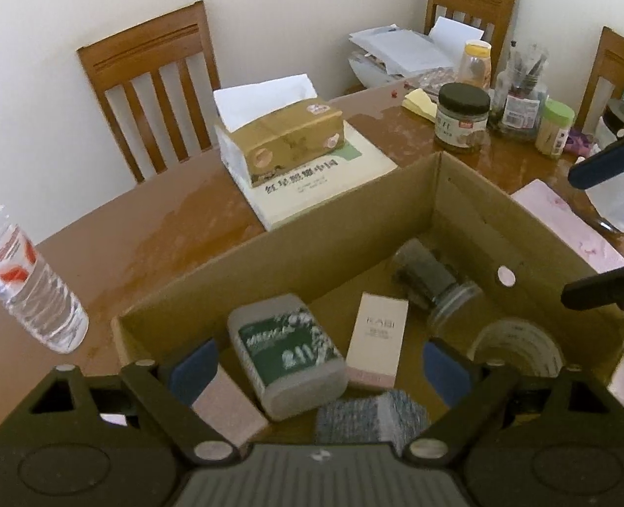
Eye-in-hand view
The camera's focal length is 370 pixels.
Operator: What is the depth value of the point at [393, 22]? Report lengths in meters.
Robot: around 1.203 m
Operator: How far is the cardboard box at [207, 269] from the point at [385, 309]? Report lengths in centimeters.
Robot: around 14.6 cm
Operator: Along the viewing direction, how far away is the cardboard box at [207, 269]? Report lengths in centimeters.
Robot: around 23.6 cm
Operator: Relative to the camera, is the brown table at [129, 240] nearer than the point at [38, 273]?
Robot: nope
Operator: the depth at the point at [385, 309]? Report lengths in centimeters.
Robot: around 29.4 cm
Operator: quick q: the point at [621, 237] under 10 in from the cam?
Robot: nope
